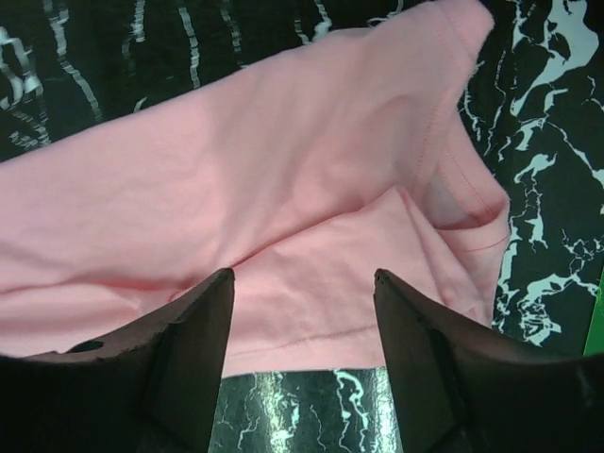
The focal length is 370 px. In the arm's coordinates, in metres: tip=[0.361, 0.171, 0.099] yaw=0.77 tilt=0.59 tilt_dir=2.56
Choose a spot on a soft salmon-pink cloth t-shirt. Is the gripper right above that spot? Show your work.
Soft salmon-pink cloth t-shirt: pixel (322, 167)
Going straight down, the gripper lands at: (320, 227)
Gap right in the image ≈ 0.002 m
Gap up in the image ≈ 0.035 m
Image right, in the arm's axes = (cos(yaw), sin(yaw)) = (cos(0.77), sin(0.77)) = (0.718, 0.696)
Image up, in the arm's axes = (-sin(yaw), cos(yaw)) = (-0.696, 0.718)
Move = gap right * image right + gap up * image up = 0.002 * (0.718, 0.696) + 0.035 * (-0.696, 0.718) = (-0.023, 0.027) m
Goal = tip + move = (0.361, 0.171) + (-0.023, 0.027) = (0.338, 0.198) m
Length of the move = sqrt((-0.023)^2 + 0.027^2) = 0.035 m
Lined up (within 0.02 m)? 0.035 >= 0.02, so no
